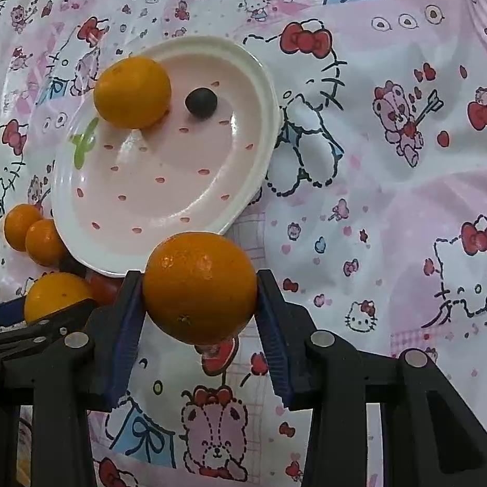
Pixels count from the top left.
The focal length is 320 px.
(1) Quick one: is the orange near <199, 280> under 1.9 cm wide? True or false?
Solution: false
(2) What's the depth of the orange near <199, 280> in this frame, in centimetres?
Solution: 10.1
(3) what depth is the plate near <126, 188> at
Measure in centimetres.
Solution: 25.5
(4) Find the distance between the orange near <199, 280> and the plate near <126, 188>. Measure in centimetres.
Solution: 16.8
